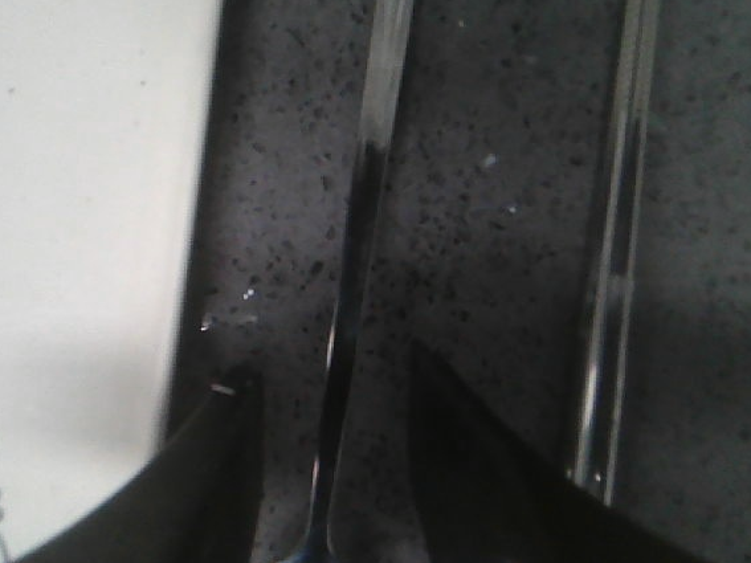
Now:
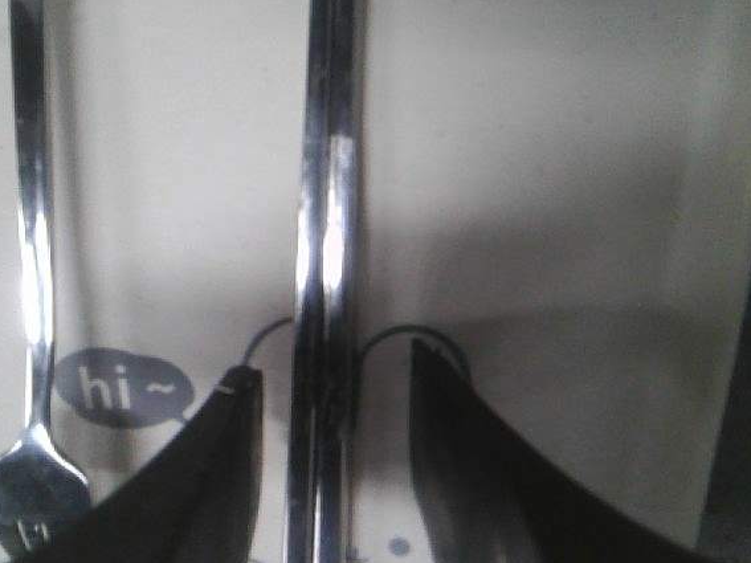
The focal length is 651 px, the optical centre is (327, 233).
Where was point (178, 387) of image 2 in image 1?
out of view
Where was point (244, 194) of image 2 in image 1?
out of view
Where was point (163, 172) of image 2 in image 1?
out of view
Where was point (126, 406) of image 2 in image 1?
out of view
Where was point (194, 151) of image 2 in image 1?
out of view
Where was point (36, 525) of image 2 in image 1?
out of view
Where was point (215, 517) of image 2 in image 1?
on the gripper
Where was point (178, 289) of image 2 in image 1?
out of view
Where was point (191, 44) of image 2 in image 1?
out of view
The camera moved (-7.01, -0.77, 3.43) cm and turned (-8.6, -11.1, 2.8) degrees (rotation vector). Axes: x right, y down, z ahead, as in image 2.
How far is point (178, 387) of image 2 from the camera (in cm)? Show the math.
Match in image 1: out of view, so can't triangulate
Depth: about 13.8 cm
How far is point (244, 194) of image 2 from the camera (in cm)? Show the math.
Match in image 1: out of view, so can't triangulate
Depth: about 12.7 cm
